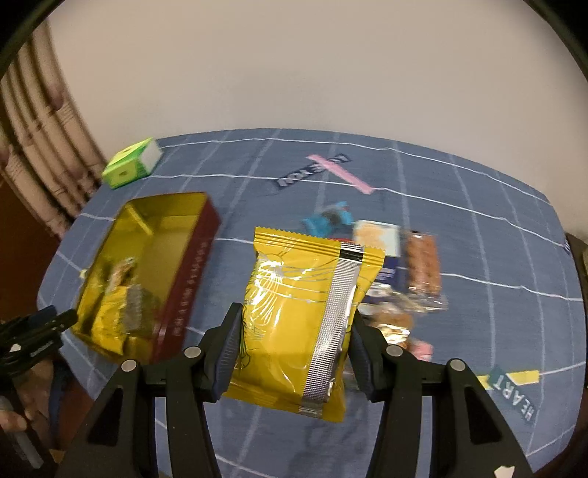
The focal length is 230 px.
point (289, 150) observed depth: 39.2 centimetres
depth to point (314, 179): 33.8 centimetres
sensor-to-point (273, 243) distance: 12.2 centimetres
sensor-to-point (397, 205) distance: 29.4 centimetres
